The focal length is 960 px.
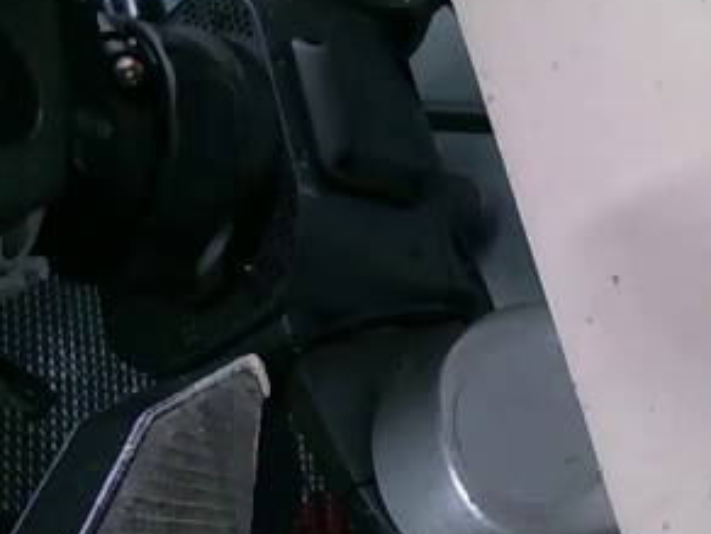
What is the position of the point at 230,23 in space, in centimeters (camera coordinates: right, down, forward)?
(-3.5, -6.9, 28.5)

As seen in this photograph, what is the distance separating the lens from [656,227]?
142 mm

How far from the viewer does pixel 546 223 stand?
156 mm

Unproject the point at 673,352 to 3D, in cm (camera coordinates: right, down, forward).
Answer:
(4.7, 1.3, 13.6)

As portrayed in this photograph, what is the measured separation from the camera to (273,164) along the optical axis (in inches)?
10.79

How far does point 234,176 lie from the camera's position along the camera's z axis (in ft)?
0.859

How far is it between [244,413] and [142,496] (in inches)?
0.97

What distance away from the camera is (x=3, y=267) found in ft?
0.511

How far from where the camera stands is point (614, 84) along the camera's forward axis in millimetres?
152

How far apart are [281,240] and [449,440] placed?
7.4cm

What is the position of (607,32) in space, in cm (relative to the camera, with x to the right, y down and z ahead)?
(4.1, -3.8, 15.5)

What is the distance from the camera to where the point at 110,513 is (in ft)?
0.239

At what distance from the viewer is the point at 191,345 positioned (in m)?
0.276

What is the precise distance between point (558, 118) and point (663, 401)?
2.00 inches

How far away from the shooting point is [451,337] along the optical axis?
1.002 ft
